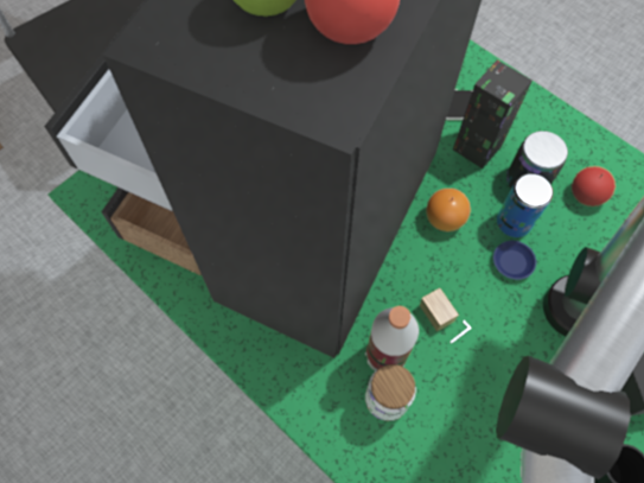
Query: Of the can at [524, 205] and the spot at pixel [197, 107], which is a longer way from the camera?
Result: the can at [524, 205]
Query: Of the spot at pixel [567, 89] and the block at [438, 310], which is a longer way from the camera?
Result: the spot at pixel [567, 89]
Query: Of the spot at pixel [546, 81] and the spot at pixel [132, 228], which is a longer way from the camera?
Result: the spot at pixel [546, 81]
